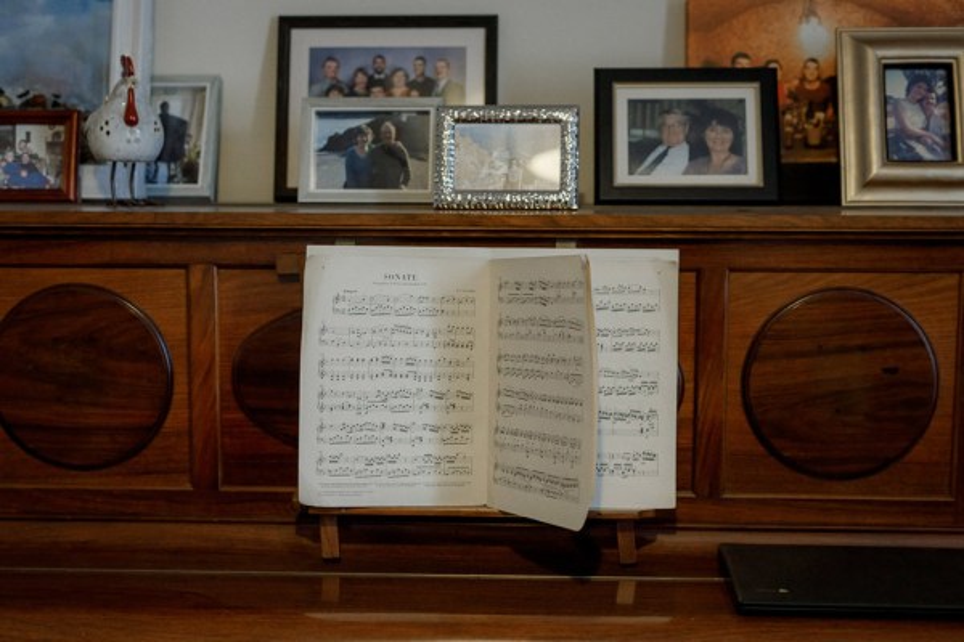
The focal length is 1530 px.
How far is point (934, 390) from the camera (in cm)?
178.7
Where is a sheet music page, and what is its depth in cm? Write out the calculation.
Location: (542, 390)
Edges: (542, 259), (548, 522)
Apparent size = √((548 − 542)² + (522 − 259)²) = 263 px
Physical size ≈ 29.4 cm
Depth = focal length × physical size / apparent size = 1530 × 29.4 / 263 = 171.0 cm
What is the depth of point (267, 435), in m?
1.829
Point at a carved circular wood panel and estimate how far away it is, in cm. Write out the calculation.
Location: (841, 384)
Edges: (747, 414), (932, 353)
Apparent size = √((932 − 747)² + (414 − 353)²) = 195 px
Physical size ≈ 22.8 cm
Depth = focal length × physical size / apparent size = 1530 × 22.8 / 195 = 178.9 cm
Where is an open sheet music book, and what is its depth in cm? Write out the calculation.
Location: (489, 381)
Edges: (302, 377), (675, 384)
Apparent size = √((675 − 302)² + (384 − 377)²) = 373 px
Physical size ≈ 42.7 cm
Depth = focal length × physical size / apparent size = 1530 × 42.7 / 373 = 175.2 cm
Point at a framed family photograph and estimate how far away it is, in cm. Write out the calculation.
Location: (376, 69)
Edges: (277, 97), (497, 36)
Apparent size = √((497 − 277)² + (97 − 36)²) = 228 px
Physical size ≈ 32.4 cm
Depth = focal length × physical size / apparent size = 1530 × 32.4 / 228 = 217.4 cm
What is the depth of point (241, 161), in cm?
220.6
